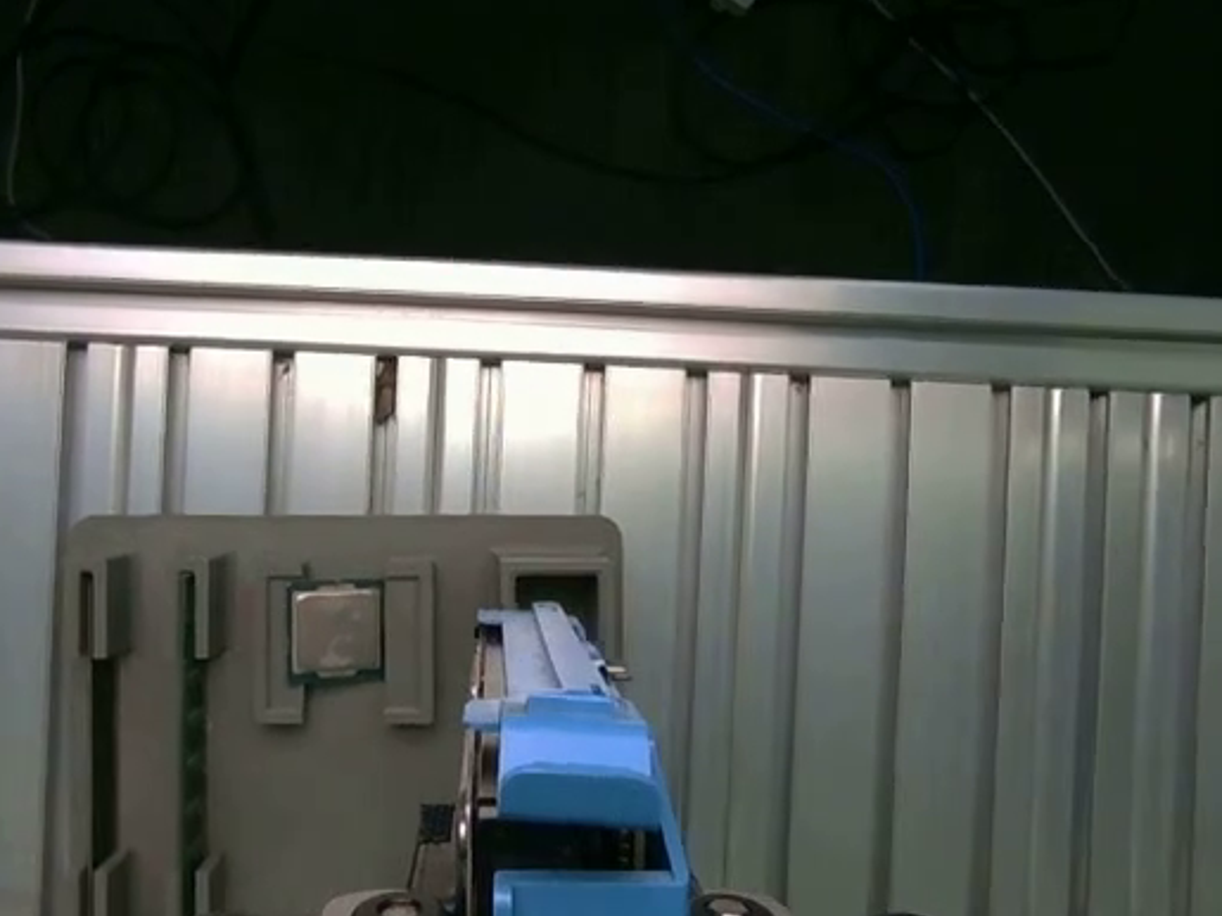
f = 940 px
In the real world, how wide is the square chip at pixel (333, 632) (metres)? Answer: 0.033
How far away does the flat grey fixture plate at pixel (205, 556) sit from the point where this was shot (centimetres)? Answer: 33.4
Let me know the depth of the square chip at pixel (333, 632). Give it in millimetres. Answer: 344
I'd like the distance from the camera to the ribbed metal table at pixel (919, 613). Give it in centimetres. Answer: 36.5
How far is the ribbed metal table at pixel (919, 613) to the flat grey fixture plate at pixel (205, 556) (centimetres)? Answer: 27.2
